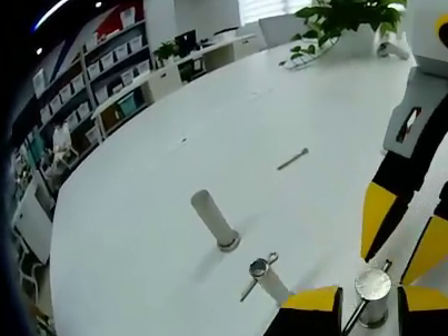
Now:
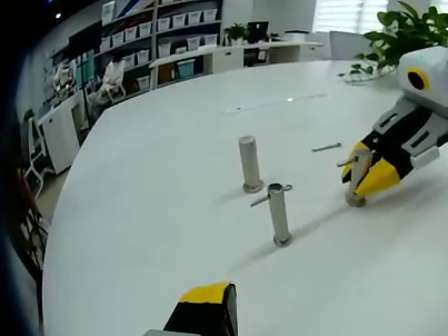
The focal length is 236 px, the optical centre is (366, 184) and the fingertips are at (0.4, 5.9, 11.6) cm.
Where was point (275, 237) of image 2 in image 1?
[278, 308]
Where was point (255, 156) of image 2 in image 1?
[214, 208]
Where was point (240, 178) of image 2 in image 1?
[210, 236]
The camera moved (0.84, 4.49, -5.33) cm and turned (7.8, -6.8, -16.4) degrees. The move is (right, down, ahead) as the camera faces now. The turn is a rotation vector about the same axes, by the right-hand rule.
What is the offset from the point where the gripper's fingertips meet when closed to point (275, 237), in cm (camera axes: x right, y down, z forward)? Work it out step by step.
Same point in image 1: (278, 308)
Lens distortion: too large to triangulate
Estimated depth ≈ 20.5 cm
Right of the camera ≈ -8.5 cm
Down from the camera ≈ 4.9 cm
From the fingertips = (right, down, depth) - fingertips = (-8.5, 4.9, 20.5) - (0.4, 5.9, 11.6) = (-8.9, -1.0, 8.9) cm
If I closed now, would that point be between the fingertips? no
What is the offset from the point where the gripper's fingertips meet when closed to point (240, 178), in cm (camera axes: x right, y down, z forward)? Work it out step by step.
Same point in image 1: (210, 236)
Lens distortion: noticeable, but triangulation still works here
With the camera's turn undone = (210, 236) rotated by (-7.8, 6.8, 16.4) degrees = (232, 224)
Disparity in y = 224 - 178 = 46 px
Pixels from centre = 224 - 184 = 40 px
Depth = (focal length * move down - pixels from centre * move ahead) / disparity = (236 * 4.49 - 40 * (-5.33)) / 46 = (1059.64 - (-213.2)) / 46 = 1272.84 / 46 = 27.7 cm
Right of the camera ≈ -16.4 cm
Down from the camera ≈ -0.8 cm
From the fingertips = (right, down, depth) - fingertips = (-16.4, -0.8, 27.7) - (0.4, 5.9, 11.6) = (-16.8, -6.7, 16.1) cm
If I closed now, would that point be between the fingertips? no
